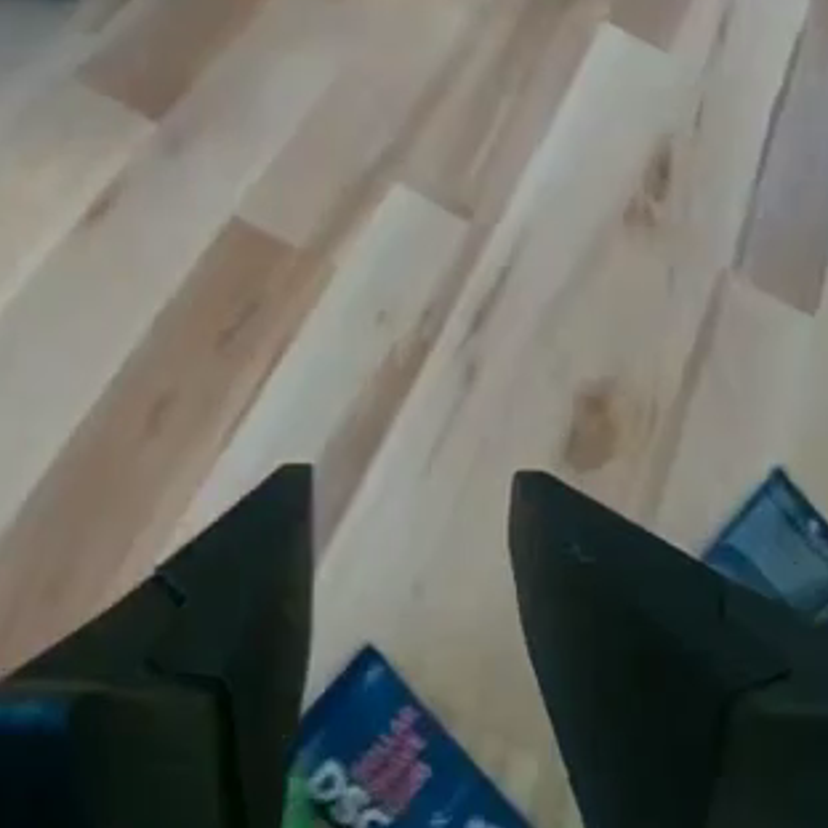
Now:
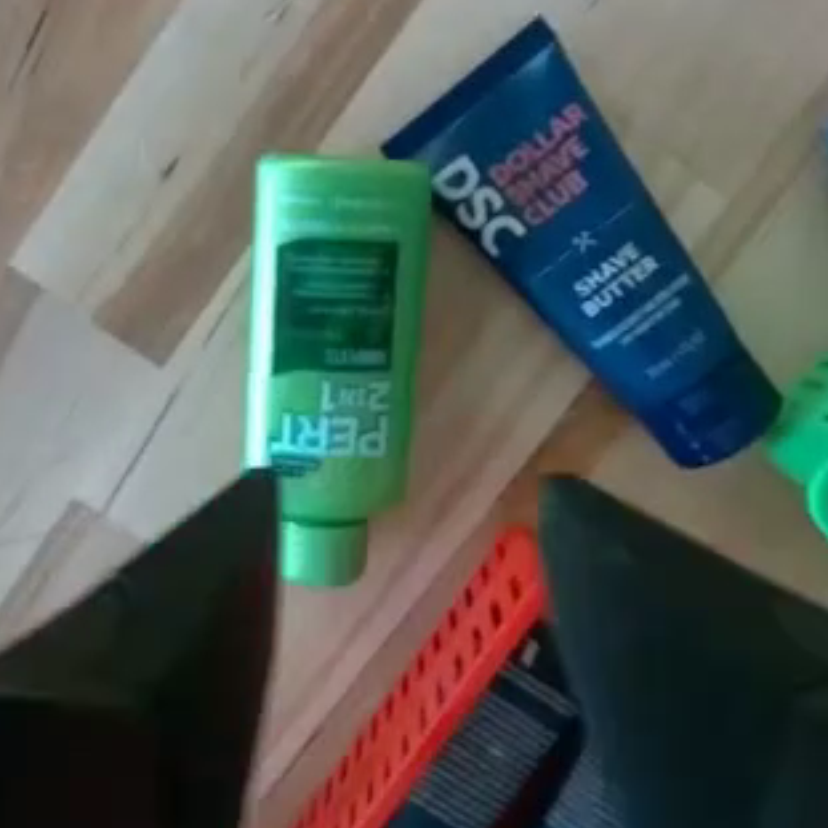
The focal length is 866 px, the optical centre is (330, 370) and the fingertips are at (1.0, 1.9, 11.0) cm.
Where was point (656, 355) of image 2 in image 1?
out of view
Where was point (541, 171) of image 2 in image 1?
[392, 766]
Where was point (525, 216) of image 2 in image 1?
[387, 807]
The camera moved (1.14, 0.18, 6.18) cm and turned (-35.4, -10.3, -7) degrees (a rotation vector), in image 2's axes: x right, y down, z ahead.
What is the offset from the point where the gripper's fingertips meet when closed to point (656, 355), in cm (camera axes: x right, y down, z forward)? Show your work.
Same point in image 1: out of view, so can't triangulate
Estimated depth: about 18.8 cm
Right of the camera = (x - centre x) * depth / focal length = (656 - 330) * 18.8 / 866 = 7.1 cm
Down from the camera = (y - centre y) * depth / focal length = (355 - 370) * 18.8 / 866 = -0.3 cm
Offset = (right, down, depth) - fingertips = (7.1, -0.3, 18.8) - (1.0, 1.9, 11.0) = (6.1, -2.2, 7.8) cm
Would the fingertips close on that exact spot? no
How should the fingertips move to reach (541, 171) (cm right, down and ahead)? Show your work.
Same point in image 1: (392, 766)
Lens distortion: too large to triangulate
Estimated depth: about 19.1 cm
Right of the camera = (x - centre x) * depth / focal length = (541 - 330) * 19.1 / 866 = 4.7 cm
Down from the camera = (y - centre y) * depth / focal length = (171 - 370) * 19.1 / 866 = -4.4 cm
Offset = (right, down, depth) - fingertips = (4.7, -4.4, 19.1) - (1.0, 1.9, 11.0) = (3.7, -6.3, 8.1) cm
Would the fingertips close on that exact spot? no
